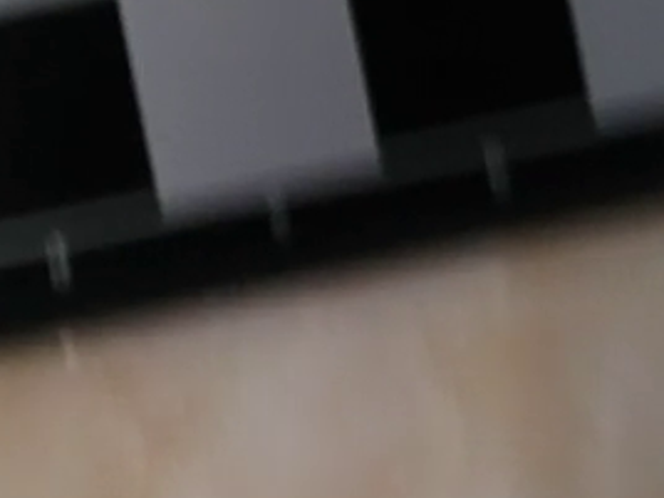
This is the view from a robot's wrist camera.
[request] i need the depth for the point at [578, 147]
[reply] 7 in.
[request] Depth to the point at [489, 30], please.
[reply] The point at [489, 30] sits about 7 in away.
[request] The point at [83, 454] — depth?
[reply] The point at [83, 454] sits about 8 in away.
